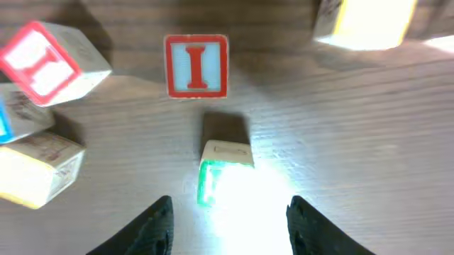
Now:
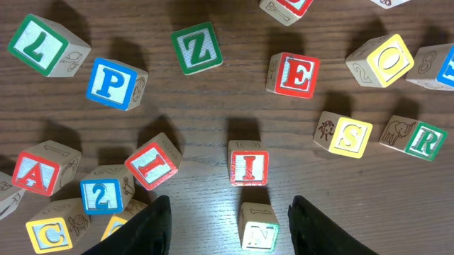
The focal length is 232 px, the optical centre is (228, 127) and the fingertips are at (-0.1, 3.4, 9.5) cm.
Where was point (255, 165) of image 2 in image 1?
[206, 62]
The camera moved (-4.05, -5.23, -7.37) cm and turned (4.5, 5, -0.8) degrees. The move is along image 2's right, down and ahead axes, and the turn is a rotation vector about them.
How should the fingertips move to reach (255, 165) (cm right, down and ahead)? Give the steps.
In image 1: (206, 62)
Lens distortion: small
Corrected for the turn = (206, 62) rotated by (-4.5, -5, 0.8) degrees = (187, 80)
Disparity in y = 80 - 165 = -85 px
Pixels from centre = 80 - 127 = -47 px
Depth = (focal length × move down - pixels from centre × move ahead) / disparity = (232 × (-5.23) - (-47) × (-7.37)) / (-85) = (-1213.36 - 346.39) / (-85) = -1559.75 / (-85) = 18.4 cm
Right of the camera = (x - centre x) × depth / focal length = (255 - 228) × 18.4 / 232 = 2.1 cm
Down from the camera = (y - centre y) × depth / focal length = (165 - 127) × 18.4 / 232 = 3.0 cm
Offset = (right, down, depth) - fingertips = (2.1, 3.0, 18.4) - (-0.1, 3.4, 9.5) = (2.2, -0.4, 8.9) cm
Would closing now pinch that exact spot? no
